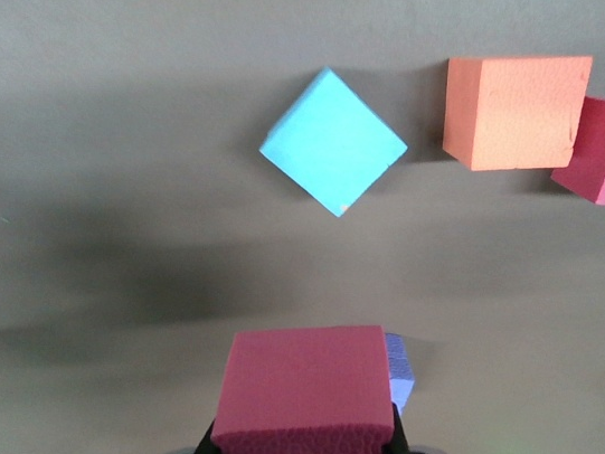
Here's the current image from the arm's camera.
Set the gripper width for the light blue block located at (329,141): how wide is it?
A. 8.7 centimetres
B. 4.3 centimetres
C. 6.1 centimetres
C. 6.1 centimetres
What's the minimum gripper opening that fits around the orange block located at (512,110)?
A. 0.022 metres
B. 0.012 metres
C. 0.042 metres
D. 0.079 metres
D. 0.079 metres
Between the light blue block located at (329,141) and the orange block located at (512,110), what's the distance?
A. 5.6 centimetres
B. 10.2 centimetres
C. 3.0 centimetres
B. 10.2 centimetres
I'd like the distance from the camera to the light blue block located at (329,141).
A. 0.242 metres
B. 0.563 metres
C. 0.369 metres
A. 0.242 metres
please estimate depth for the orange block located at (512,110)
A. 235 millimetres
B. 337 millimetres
A. 235 millimetres
